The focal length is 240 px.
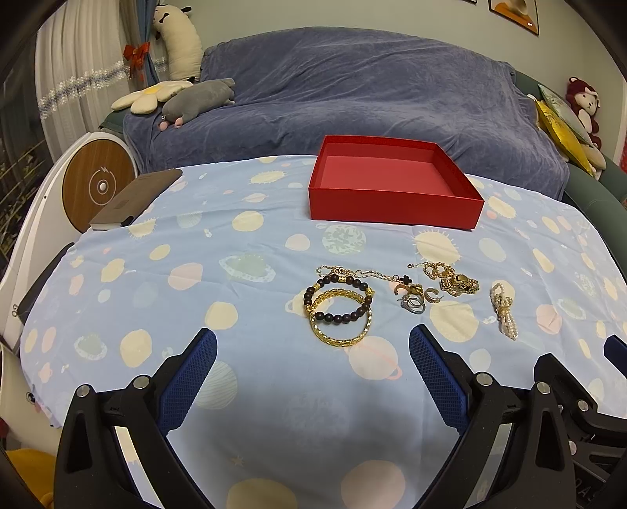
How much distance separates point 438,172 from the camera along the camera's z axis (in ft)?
1.382

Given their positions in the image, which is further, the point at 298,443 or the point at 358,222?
the point at 358,222

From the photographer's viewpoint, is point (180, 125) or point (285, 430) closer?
point (285, 430)

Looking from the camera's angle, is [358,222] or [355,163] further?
[355,163]

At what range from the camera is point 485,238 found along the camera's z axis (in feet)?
0.951

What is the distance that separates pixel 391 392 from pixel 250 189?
364mm

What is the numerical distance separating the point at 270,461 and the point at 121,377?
0.171m

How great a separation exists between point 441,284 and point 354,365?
0.132 metres

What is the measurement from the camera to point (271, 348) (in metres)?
0.200

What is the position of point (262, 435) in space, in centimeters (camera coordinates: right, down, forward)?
(-4.0, 13.0, 14.6)

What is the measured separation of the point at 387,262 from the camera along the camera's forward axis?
0.871 ft

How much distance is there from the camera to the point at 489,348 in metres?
0.179

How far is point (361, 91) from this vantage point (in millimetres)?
966

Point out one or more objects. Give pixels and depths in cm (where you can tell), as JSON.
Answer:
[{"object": "dark bead bracelet", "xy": [338, 300]}, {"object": "red box", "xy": [395, 183], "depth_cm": 39.2}]

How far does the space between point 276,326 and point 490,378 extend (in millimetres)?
181

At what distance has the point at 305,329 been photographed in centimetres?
21.3

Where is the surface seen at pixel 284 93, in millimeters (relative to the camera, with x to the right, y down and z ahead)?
(-160, -894, 1047)

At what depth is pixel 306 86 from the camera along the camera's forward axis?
1.012m
